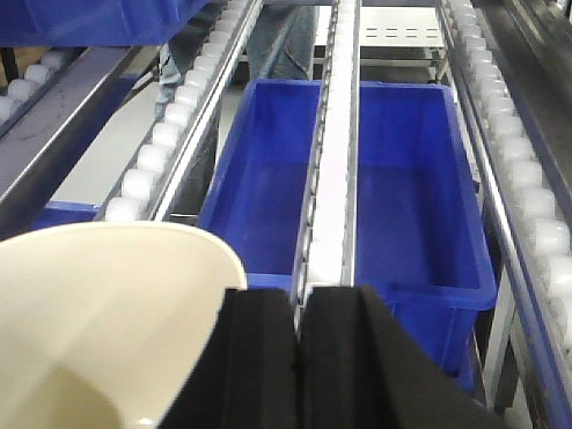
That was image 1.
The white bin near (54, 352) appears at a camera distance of 267 mm.
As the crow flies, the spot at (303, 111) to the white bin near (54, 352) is 801 mm.
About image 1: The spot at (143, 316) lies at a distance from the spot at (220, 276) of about 52 mm.
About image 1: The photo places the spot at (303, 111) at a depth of 1017 mm.
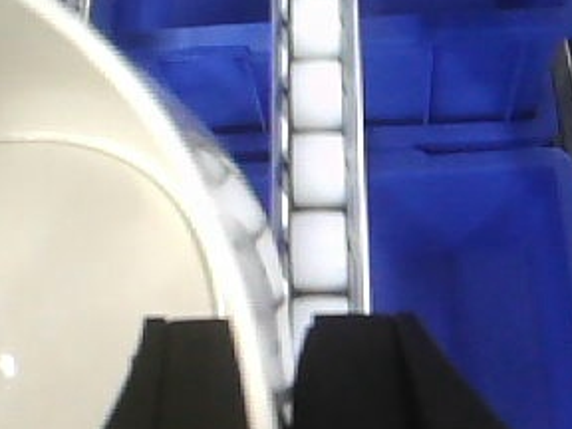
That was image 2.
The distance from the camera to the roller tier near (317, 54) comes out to 432 mm.
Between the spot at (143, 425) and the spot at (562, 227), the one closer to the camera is the spot at (143, 425).
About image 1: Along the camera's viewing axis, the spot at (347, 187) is 432 mm out.
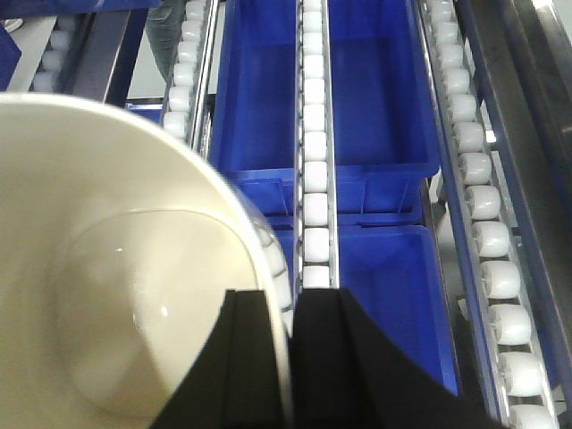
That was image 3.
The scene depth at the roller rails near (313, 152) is 439 mm.
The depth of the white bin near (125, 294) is 180 mm.
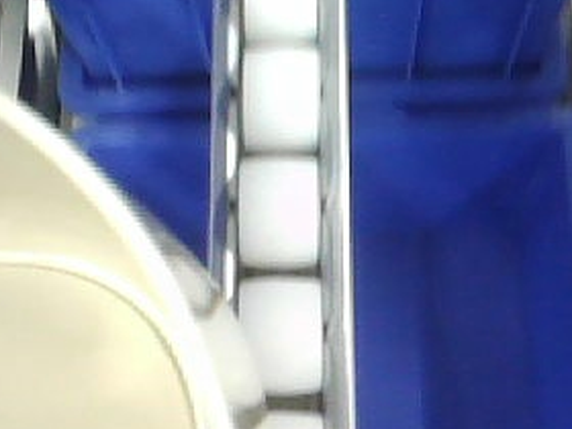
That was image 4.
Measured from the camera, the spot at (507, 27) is 642 mm away.
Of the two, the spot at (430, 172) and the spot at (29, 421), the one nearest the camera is the spot at (29, 421).
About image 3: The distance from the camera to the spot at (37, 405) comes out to 159 mm.
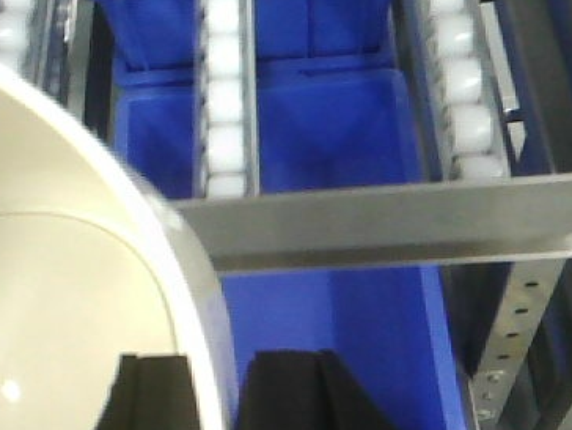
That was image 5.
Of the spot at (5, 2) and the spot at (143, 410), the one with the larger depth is the spot at (5, 2).
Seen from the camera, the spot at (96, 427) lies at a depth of 92 mm.
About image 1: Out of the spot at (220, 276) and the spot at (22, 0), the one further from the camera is the spot at (22, 0).
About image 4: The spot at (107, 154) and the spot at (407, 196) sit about 223 mm from each other.
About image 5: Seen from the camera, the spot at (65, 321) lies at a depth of 171 mm.
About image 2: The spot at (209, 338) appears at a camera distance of 110 mm.
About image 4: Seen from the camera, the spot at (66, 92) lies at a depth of 709 mm.
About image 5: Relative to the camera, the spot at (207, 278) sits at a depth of 118 mm.
